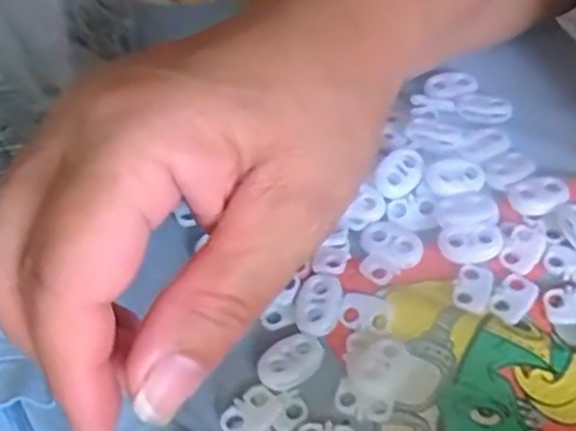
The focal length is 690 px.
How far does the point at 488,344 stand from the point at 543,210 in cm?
5.7

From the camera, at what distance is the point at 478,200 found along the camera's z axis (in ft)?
0.789

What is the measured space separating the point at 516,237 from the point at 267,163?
0.117 metres

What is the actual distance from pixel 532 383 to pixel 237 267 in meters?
0.111

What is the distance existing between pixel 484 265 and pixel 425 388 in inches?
1.95

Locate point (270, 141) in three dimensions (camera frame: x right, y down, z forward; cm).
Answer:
(-0.4, -1.7, 15.7)

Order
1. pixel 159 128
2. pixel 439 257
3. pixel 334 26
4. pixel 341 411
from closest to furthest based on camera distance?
1. pixel 159 128
2. pixel 334 26
3. pixel 341 411
4. pixel 439 257

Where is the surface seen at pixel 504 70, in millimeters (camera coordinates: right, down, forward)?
(92, -62, 287)

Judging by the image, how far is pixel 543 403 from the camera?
20.6cm

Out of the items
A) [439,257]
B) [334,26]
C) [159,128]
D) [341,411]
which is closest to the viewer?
[159,128]

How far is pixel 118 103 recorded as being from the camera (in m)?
0.148

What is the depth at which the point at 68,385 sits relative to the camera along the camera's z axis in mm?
153

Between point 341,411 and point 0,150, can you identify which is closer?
point 341,411

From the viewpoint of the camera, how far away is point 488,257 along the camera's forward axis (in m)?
0.233

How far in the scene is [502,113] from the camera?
0.269m

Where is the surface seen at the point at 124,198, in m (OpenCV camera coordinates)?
(-0.033, -0.003, 0.145)

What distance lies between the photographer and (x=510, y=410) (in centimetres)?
20.6

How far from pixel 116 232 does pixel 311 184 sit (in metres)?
0.045

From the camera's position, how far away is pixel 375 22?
0.599 ft

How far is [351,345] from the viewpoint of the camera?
0.220m

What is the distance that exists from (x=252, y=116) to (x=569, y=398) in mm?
133

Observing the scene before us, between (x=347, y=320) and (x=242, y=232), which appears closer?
(x=242, y=232)
